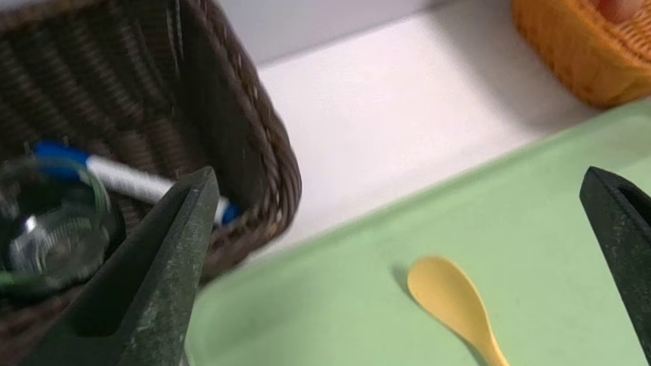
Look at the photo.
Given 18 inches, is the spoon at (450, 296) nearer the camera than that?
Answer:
Yes
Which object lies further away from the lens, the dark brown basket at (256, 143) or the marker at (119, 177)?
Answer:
I think the marker.
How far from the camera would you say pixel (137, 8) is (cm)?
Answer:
Roughly 30.8 centimeters from the viewpoint.
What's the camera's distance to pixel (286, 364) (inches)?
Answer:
Looks like 11.1 inches.
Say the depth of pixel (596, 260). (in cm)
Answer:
30.5 centimeters, roughly.
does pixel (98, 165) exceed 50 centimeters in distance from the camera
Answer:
No
